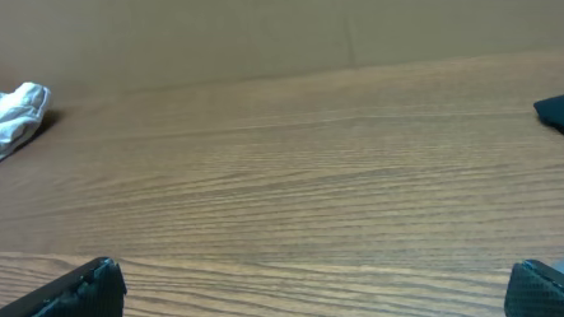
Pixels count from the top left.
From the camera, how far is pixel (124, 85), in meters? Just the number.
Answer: 0.76
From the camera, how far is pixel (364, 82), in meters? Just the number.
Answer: 0.57
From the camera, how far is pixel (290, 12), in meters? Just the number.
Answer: 0.59
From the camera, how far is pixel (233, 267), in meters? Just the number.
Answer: 0.35
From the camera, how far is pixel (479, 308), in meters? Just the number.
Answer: 0.26
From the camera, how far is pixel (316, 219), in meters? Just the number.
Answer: 0.37
